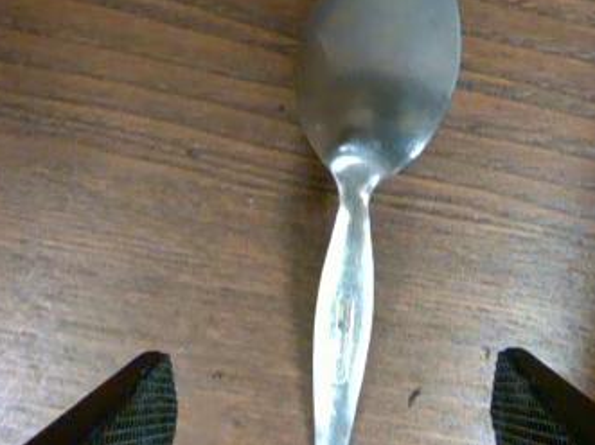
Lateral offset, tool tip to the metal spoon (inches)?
0.3 inches right
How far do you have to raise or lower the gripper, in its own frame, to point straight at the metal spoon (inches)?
1.9 inches up
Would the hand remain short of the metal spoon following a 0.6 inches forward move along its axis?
yes
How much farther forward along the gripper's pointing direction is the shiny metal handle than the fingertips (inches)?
around 0.9 inches
